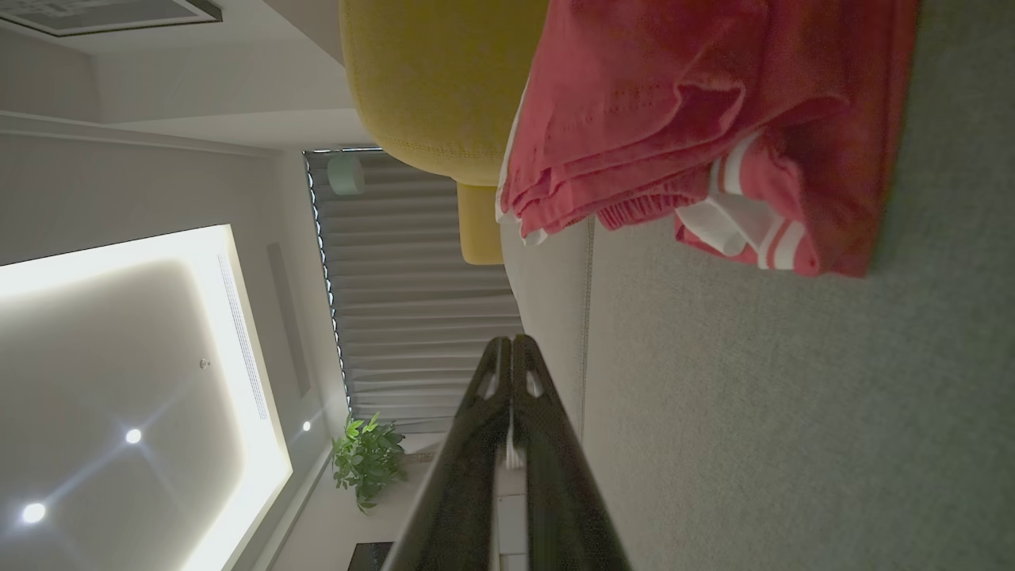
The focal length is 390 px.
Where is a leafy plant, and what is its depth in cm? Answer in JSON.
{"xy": [368, 450], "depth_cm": 359.3}
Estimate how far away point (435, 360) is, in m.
4.278
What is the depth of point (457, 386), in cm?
427.7
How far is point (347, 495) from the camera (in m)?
3.637
